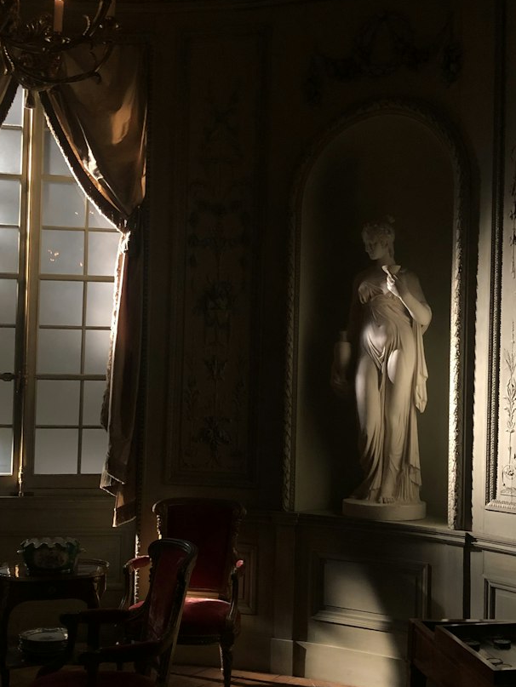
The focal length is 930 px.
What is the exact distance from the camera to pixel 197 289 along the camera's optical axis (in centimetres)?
530

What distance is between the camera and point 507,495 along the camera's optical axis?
14.2 feet

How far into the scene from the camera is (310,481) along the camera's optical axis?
5230 mm

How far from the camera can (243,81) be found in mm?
5333

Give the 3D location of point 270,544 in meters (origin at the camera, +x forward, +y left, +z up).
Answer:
(5.12, -0.07, -1.11)

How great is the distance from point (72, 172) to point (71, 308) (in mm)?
783

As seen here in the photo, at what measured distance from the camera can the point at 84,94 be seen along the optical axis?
210 inches

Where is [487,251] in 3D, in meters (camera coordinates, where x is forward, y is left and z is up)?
(4.54, -1.12, 0.45)

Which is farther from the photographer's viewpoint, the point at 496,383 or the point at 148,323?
the point at 148,323

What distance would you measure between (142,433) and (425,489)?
162 centimetres

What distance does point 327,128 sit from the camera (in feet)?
16.8

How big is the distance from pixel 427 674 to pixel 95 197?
3310mm

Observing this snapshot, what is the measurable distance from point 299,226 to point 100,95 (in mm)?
1364

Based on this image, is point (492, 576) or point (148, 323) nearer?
point (492, 576)

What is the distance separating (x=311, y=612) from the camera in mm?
5007

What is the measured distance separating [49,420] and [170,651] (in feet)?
7.90

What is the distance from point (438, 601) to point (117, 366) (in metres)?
2.13

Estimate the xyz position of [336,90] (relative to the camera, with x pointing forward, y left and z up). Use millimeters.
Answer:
(5152, -434, 1386)

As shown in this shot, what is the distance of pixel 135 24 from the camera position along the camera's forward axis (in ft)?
17.9

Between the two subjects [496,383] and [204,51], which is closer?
[496,383]

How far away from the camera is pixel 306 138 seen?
5.20 m
